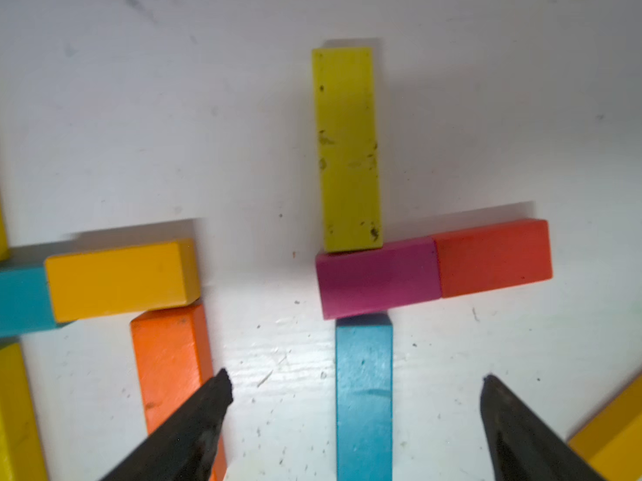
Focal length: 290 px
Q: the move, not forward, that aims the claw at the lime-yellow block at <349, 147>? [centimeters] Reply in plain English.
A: Roughly 0.0 cm right and 5.7 cm up.
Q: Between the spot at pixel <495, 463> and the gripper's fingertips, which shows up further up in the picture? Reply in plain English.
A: In the picture, the gripper's fingertips appear further up.
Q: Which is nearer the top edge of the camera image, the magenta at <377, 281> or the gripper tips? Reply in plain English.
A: The magenta at <377, 281> is nearer the top of the camera image than the gripper tips.
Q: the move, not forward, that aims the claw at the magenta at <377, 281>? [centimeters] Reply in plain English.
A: Roughly 1.4 cm right and 0.2 cm up.
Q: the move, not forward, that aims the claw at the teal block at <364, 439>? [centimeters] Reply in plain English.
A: Roughly 0.8 cm right and 6.9 cm down.
